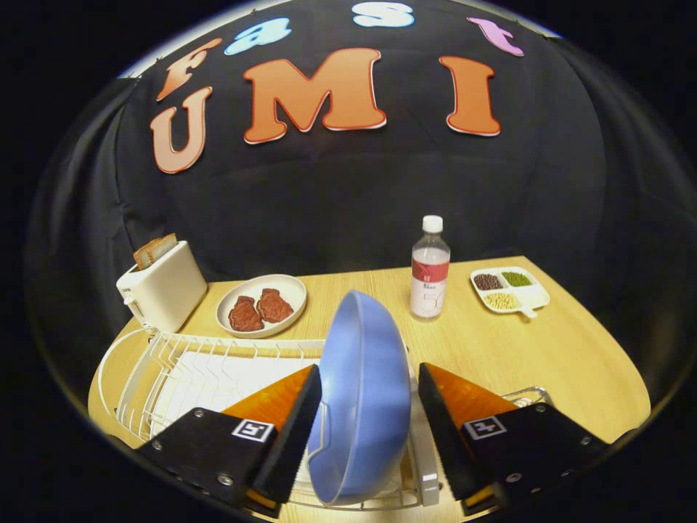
From the viewpoint of this photo, the point at (404, 246) is 23.6 inches away.
From the viewpoint of this photo, the single white dish rack at (186, 370) is 11.4 inches away.
From the viewpoint of this photo, the round cream dish at (262, 306) is 17.3 inches away.
From the viewpoint of this photo, the small white divided tray at (510, 290) is 14.9 inches away.
From the viewpoint of this photo, the point at (555, 251) is 20.3 inches away.
From the viewpoint of this photo, the light wooden counter at (549, 363) is 8.6 inches away.
